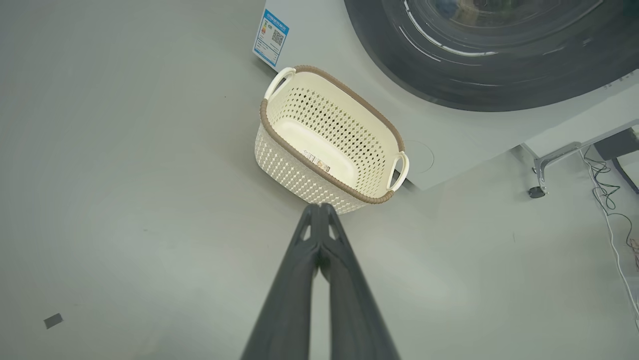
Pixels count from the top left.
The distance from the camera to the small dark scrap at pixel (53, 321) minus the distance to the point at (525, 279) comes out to -47.5 centimeters.
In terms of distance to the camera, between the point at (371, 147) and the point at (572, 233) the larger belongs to the point at (572, 233).
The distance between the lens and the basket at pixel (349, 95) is 51.0 centimeters.
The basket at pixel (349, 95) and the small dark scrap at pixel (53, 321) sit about 57.2 centimeters from each other.
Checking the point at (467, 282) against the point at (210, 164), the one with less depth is the point at (210, 164).
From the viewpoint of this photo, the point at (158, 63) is 50.1 centimeters away.
